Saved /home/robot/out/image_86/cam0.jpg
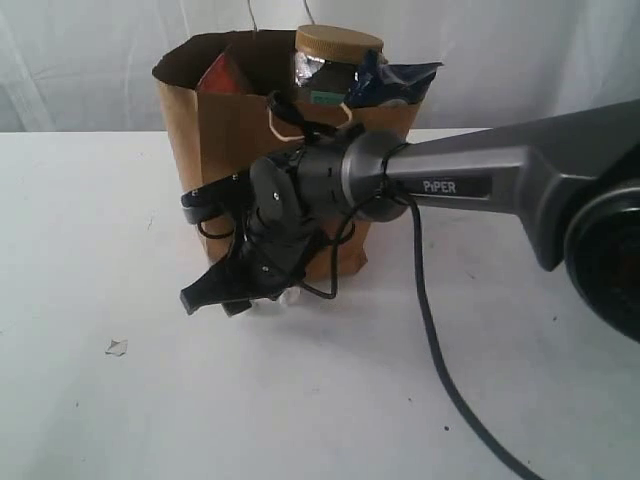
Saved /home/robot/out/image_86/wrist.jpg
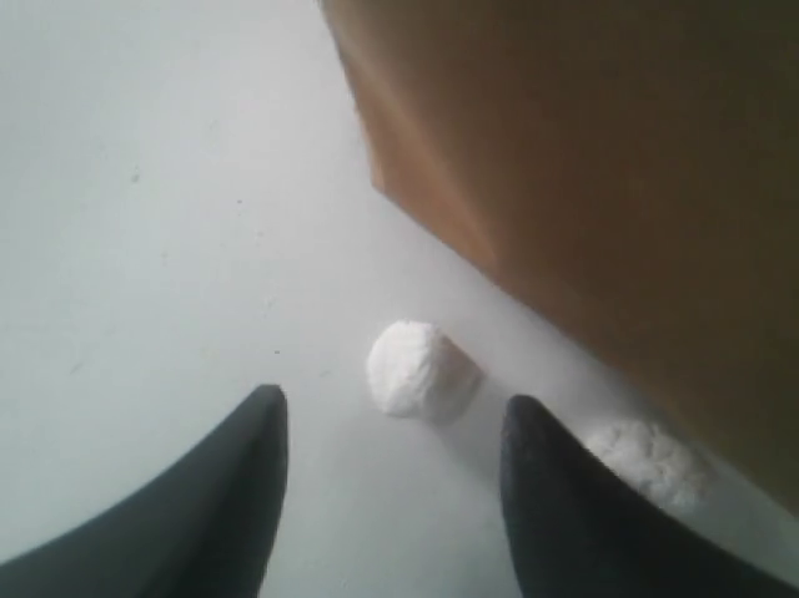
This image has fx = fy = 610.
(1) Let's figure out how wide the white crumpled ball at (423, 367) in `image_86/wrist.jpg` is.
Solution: ~2.6 centimetres
